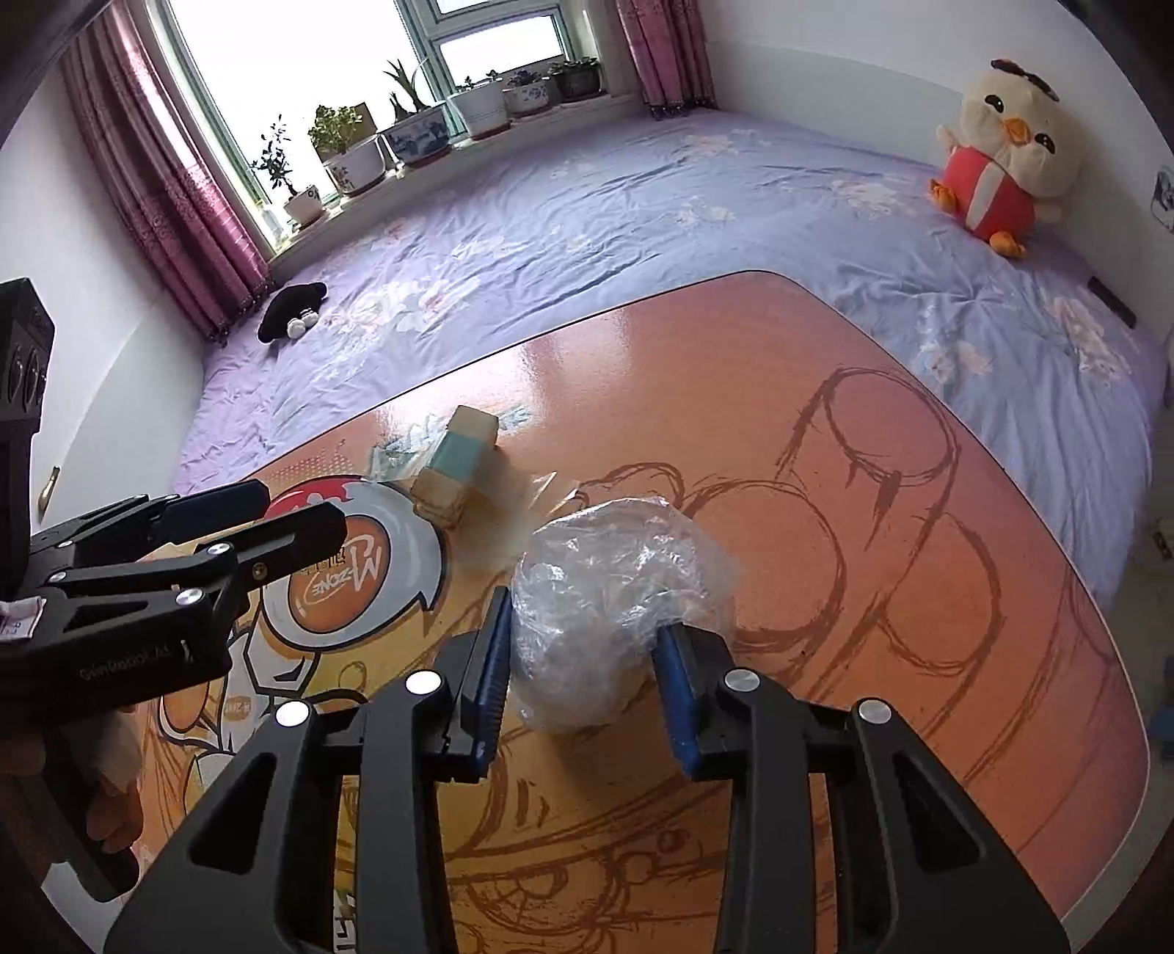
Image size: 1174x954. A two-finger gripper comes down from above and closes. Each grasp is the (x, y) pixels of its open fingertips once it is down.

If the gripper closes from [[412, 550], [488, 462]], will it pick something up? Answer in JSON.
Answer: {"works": false, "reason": "finger_hits_object"}

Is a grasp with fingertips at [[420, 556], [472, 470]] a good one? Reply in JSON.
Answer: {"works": false, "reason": "finger_hits_object"}

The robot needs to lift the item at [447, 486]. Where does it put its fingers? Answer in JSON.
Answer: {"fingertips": [[424, 550], [510, 415]]}

